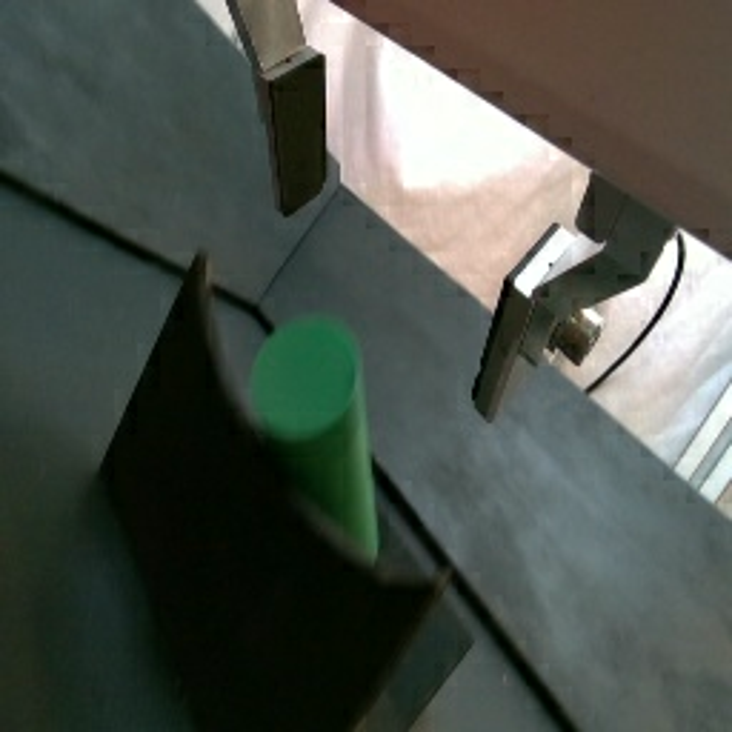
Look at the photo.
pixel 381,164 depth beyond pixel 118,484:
516 mm
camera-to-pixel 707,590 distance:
316 mm
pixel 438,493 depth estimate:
351 mm
